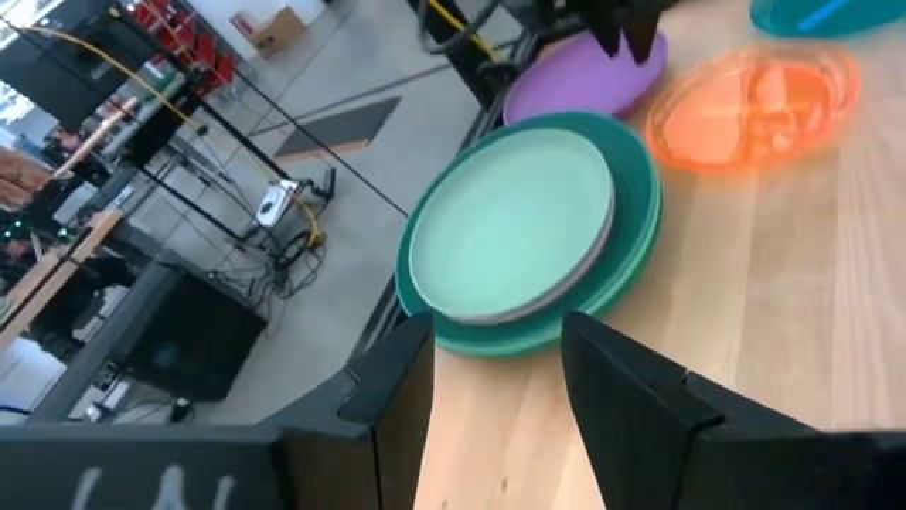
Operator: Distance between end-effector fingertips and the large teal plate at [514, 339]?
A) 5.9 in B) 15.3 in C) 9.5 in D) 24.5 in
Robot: C) 9.5 in
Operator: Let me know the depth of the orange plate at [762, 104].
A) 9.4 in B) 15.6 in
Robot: B) 15.6 in
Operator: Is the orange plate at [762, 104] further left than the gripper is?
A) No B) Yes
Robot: A) No
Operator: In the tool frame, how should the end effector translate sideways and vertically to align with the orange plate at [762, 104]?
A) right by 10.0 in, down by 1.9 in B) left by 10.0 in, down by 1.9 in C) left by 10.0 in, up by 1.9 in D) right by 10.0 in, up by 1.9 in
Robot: D) right by 10.0 in, up by 1.9 in
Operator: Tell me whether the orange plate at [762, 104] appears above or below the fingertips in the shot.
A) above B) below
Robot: A) above
